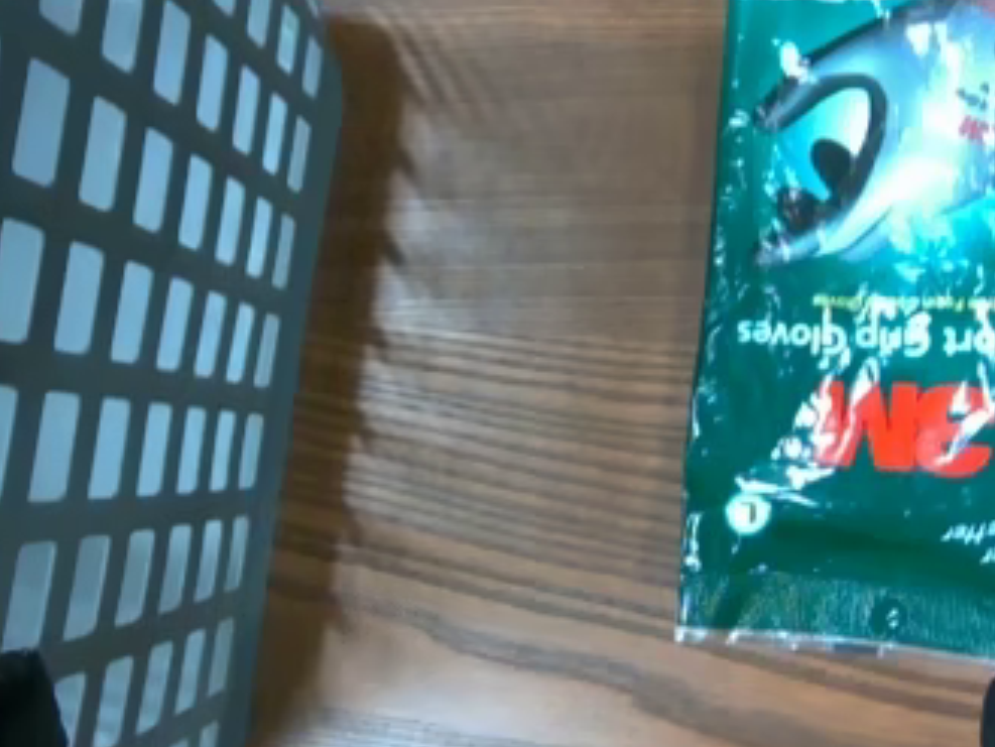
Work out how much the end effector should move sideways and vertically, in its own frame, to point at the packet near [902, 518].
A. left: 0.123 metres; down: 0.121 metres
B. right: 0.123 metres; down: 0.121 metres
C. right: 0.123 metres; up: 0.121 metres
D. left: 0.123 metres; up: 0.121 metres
B
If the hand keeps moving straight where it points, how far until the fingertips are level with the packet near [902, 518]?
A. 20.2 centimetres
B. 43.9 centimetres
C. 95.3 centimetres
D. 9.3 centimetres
A
